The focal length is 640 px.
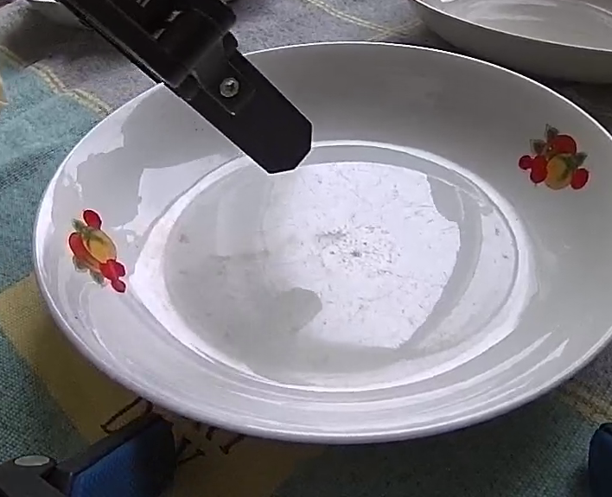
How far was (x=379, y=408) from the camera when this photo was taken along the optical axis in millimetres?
145

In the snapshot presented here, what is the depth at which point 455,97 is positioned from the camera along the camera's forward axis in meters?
0.239

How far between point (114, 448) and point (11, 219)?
15.5cm

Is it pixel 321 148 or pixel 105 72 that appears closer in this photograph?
pixel 321 148

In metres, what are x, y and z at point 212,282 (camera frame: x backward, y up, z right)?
(-0.192, -0.010, -0.028)

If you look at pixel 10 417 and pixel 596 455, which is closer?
pixel 596 455

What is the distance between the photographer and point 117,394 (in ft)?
0.551

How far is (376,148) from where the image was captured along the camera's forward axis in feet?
0.796

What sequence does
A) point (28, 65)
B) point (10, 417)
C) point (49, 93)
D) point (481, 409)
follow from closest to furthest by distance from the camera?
1. point (481, 409)
2. point (10, 417)
3. point (49, 93)
4. point (28, 65)

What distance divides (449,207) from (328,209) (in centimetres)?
4.1

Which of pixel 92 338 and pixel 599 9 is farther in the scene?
pixel 599 9

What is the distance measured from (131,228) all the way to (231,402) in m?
0.086

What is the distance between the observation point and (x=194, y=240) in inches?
8.13

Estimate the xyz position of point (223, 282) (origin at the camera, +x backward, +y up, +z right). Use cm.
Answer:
(-19.2, -1.0, -2.5)

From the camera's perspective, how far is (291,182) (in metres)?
0.228

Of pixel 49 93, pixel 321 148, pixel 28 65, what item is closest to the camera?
pixel 321 148

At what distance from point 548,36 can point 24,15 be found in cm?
34.8

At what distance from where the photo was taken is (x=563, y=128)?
0.682 feet

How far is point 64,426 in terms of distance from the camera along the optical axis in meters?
0.160

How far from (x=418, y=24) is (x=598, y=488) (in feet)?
0.974

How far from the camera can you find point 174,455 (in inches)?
5.48

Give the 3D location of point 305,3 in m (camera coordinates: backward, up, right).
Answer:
(-0.373, 0.149, -0.003)

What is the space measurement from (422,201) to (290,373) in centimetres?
8.4
